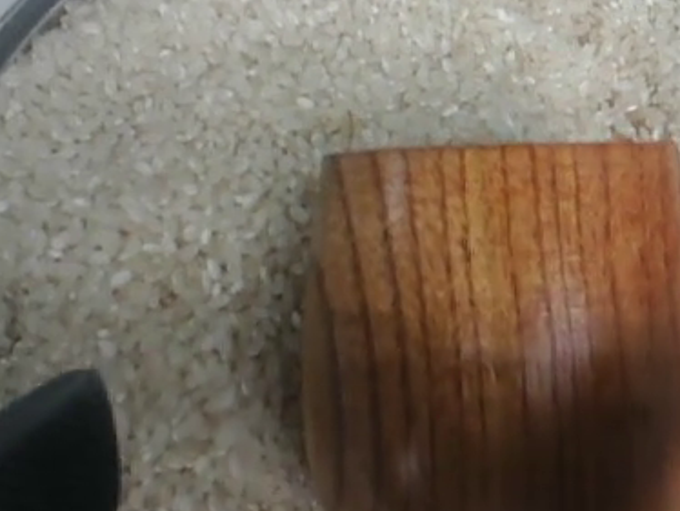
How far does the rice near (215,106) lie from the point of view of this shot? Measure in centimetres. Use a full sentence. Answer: The range from the camera to the rice near (215,106) is 19.8cm.
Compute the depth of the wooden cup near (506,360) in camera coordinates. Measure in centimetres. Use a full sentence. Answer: Looking through the camera, the wooden cup near (506,360) is about 12.8cm away.
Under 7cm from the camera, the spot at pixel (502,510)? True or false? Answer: false
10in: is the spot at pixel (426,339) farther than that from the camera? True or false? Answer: false
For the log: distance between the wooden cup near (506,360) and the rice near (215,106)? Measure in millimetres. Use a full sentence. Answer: Measured in 3D, the distance from the wooden cup near (506,360) to the rice near (215,106) is 99mm.
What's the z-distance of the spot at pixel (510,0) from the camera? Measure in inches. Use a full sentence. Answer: The z-distance from the camera to the spot at pixel (510,0) is 8.6in.
